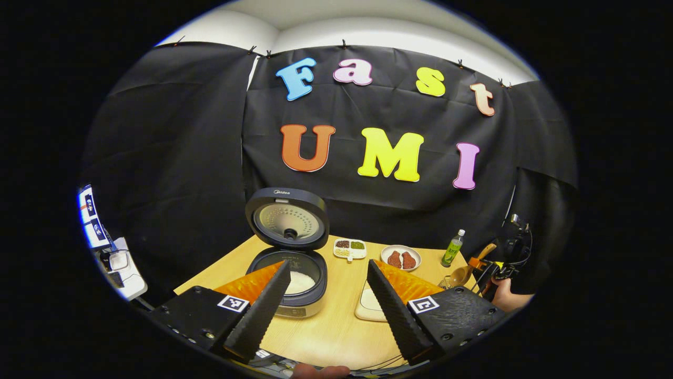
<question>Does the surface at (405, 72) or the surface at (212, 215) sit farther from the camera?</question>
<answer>the surface at (212, 215)</answer>
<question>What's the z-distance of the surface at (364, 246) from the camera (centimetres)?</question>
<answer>approximately 76.6 cm</answer>
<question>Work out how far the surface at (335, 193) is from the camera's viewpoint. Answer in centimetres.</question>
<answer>approximately 93.2 cm</answer>
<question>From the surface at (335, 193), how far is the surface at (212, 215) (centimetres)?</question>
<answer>approximately 80.0 cm</answer>
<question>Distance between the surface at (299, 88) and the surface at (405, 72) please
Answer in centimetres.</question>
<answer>approximately 66.3 cm</answer>
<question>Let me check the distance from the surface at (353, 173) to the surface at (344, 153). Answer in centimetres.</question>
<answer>approximately 13.6 cm</answer>
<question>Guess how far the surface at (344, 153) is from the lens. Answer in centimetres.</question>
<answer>approximately 89.6 cm</answer>
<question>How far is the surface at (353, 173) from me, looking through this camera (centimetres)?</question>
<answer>approximately 90.2 cm</answer>
